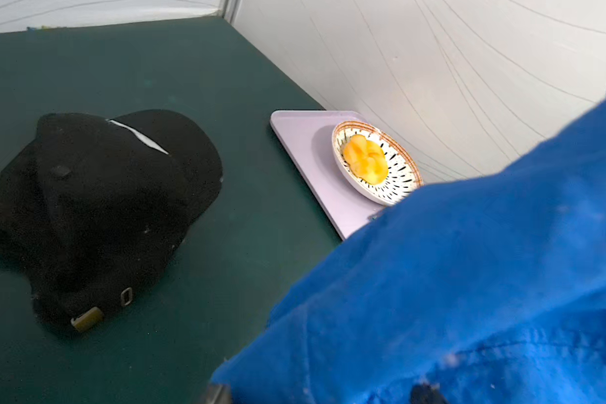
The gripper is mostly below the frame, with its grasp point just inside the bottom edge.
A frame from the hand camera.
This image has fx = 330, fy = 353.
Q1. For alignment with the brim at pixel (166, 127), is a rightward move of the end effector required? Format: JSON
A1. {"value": false}

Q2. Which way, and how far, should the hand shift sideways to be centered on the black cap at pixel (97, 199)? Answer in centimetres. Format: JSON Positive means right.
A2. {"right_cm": -19.6}

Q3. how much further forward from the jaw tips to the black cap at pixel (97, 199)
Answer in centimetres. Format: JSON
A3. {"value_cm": 20.4}

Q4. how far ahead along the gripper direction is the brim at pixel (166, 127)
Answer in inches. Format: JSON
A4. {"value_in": 14.6}

